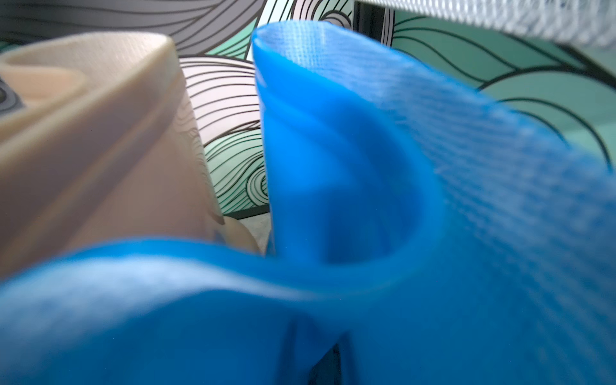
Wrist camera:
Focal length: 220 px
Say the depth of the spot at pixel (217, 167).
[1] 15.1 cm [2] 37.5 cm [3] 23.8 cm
[2]
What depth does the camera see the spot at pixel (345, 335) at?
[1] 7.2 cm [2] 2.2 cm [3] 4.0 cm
[1]
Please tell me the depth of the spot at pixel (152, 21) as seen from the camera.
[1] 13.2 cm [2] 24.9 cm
[2]
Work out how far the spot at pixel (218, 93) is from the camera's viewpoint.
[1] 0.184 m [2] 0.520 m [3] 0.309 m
[3]
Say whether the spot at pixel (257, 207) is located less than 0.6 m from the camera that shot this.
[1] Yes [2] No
[1]
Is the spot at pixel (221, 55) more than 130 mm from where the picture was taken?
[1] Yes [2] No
[1]
